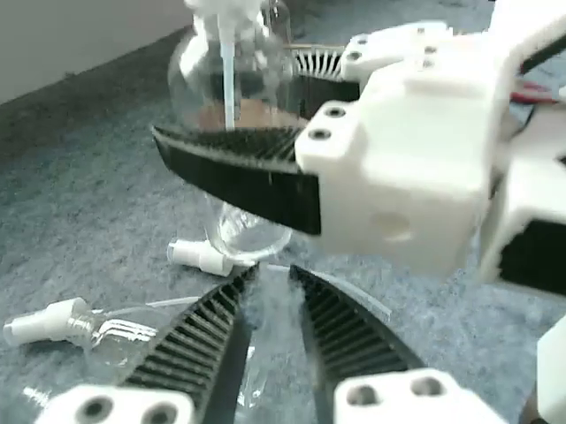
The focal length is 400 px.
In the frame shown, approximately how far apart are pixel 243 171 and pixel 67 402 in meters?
0.06

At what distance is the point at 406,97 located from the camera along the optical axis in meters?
0.10

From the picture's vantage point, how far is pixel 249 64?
125mm

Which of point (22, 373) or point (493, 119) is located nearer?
point (493, 119)

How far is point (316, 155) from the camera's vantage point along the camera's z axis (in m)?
0.09

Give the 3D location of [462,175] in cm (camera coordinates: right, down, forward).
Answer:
(3.7, -0.7, 8.2)

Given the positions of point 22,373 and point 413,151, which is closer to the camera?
point 413,151

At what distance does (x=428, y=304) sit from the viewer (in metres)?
0.25

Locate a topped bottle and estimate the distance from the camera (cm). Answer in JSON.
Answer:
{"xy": [80, 322], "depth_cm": 23.3}

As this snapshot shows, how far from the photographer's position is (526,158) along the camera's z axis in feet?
0.30

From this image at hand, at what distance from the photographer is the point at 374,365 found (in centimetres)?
8.5

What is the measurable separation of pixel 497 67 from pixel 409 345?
0.18 m

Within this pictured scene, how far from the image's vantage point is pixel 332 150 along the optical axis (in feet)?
0.29

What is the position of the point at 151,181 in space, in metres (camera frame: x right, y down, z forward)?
(-0.108, -0.024, 0.330)

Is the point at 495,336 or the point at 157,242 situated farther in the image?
the point at 157,242

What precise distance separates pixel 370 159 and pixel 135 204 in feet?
0.85

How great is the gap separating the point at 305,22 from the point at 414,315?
0.41 meters

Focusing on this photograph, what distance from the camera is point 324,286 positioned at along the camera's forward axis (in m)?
0.12
